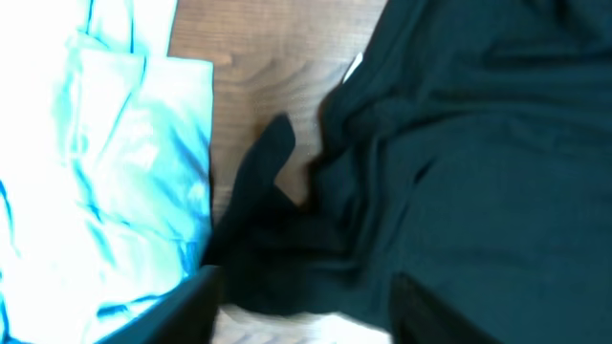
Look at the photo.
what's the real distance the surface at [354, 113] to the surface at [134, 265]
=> 25.4 cm.
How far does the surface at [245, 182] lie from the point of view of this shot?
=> 29.2 cm.
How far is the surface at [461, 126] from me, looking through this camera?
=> 27.8 cm.
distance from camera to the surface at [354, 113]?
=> 28.2 cm.
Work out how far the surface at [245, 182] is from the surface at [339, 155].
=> 9.2 cm.
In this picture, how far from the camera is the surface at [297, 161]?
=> 29.3 cm.
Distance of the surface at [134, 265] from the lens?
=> 29.8 cm.
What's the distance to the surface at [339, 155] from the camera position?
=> 28.9 cm.
